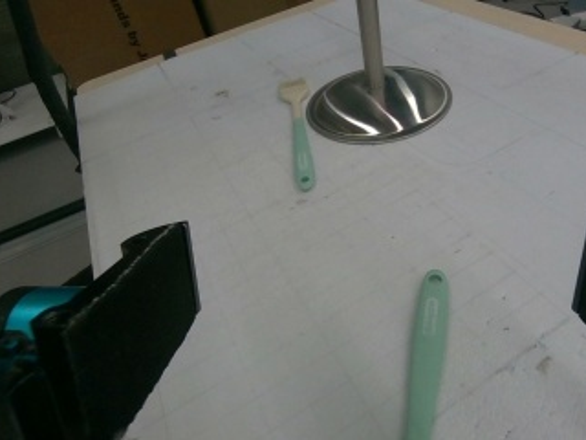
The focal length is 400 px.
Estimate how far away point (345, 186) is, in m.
0.32
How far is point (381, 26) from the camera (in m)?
0.55
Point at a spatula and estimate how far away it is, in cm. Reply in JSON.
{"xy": [292, 90], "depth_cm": 44.5}
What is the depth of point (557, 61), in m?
0.41
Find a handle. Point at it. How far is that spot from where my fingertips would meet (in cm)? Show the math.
Where the fingertips would meet: at (374, 242), depth: about 11.2 cm
Handle: at (429, 330), depth: about 21.8 cm
Forward = object depth - fingertip depth = 21.8 - 11.2 = 10.6 cm
Right of the fingertips: about 3.9 cm
Down from the fingertips: about 5.5 cm
Straight-line distance = sqrt(forward^2 + right^2 + down^2) = sqrt(10.6^2 + 3.9^2 + 5.5^2) = 12.6 cm
